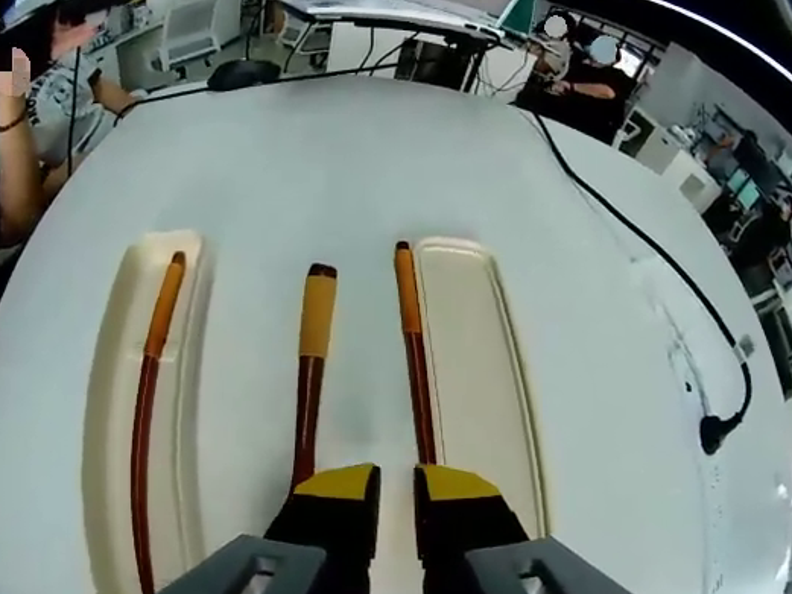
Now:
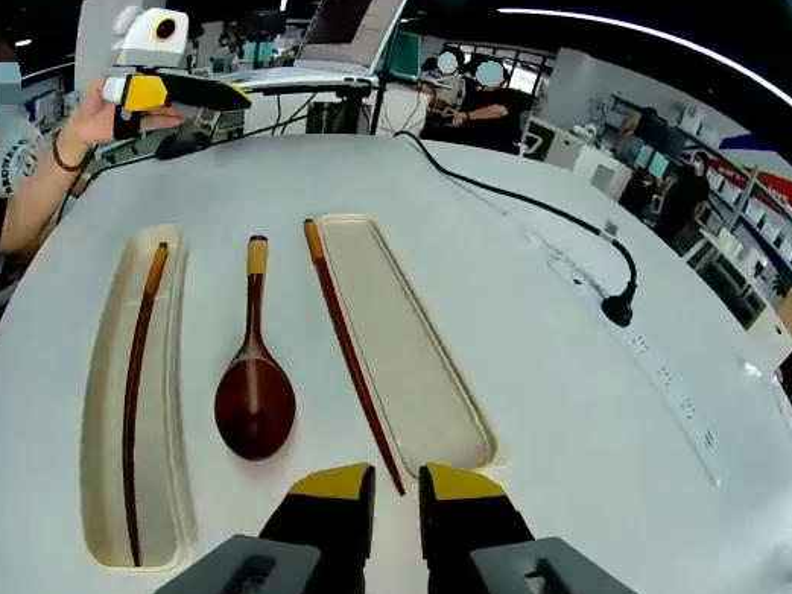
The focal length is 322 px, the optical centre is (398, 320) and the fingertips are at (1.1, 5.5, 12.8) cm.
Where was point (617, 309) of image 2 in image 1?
[712, 435]
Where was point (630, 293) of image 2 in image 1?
[731, 425]
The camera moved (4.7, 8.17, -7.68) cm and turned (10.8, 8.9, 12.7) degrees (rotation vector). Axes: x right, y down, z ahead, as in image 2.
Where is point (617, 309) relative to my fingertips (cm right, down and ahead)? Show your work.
Match in image 1: (712, 435)
Lens distortion: too large to triangulate
Estimated depth ≈ 26.0 cm
Right of the camera ≈ 21.3 cm
Down from the camera ≈ -1.1 cm
From the fingertips = (right, down, depth) − fingertips = (21.3, -1.1, 26.0) − (1.1, 5.5, 12.8) = (20.2, -6.6, 13.2) cm
Would the fingertips close on that exact spot? no
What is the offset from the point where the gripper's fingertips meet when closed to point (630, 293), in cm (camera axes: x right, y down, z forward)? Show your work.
Match in image 1: (731, 425)
Lens distortion: too large to triangulate
Estimated depth ≈ 25.0 cm
Right of the camera ≈ 22.3 cm
Down from the camera ≈ -2.6 cm
From the fingertips = (right, down, depth) − fingertips = (22.3, -2.6, 25.0) − (1.1, 5.5, 12.8) = (21.2, -8.1, 12.2) cm
Would the fingertips close on that exact spot? no
